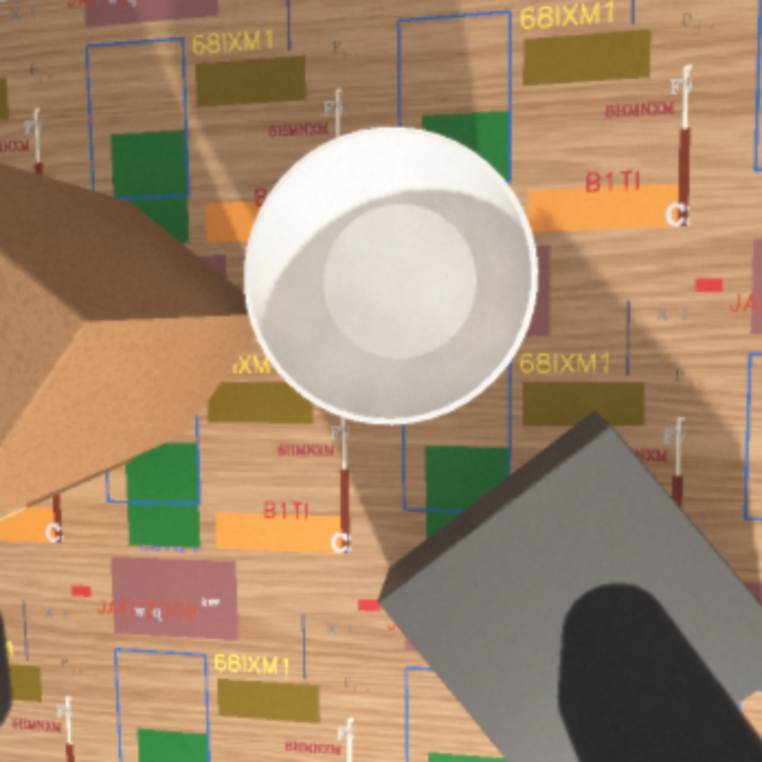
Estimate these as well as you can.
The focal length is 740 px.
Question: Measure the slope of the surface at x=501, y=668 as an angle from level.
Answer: about 0°

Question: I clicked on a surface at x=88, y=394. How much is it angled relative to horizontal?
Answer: about 90°

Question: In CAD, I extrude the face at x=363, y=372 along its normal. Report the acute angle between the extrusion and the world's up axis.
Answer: about 57°

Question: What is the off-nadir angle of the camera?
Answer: about 9°

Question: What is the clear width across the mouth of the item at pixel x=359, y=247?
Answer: about 12 centimetres

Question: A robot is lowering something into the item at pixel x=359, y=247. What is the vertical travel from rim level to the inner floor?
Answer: about 5 centimetres

